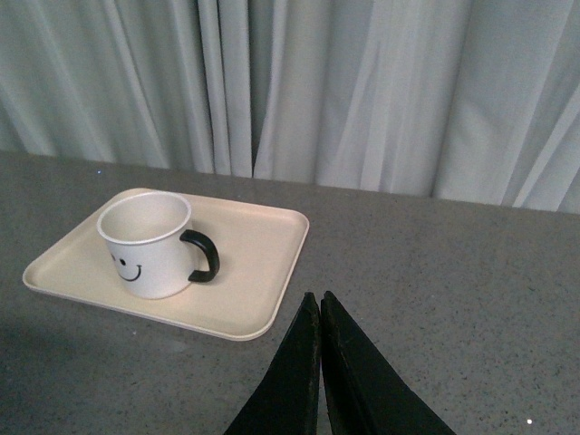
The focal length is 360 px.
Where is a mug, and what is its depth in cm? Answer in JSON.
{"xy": [146, 230], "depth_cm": 42.1}
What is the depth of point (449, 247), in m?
0.467
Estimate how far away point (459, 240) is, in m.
0.479
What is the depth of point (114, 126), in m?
0.655
